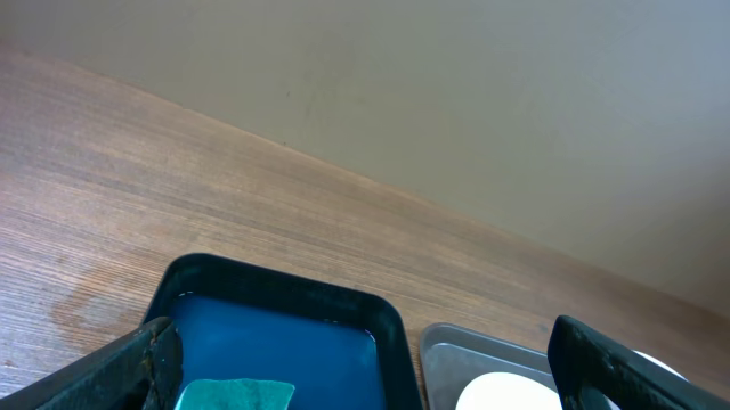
Weighing the dark green sponge at pixel (x=265, y=392) against the tray at pixel (x=272, y=325), the one closer to the hand is the dark green sponge.
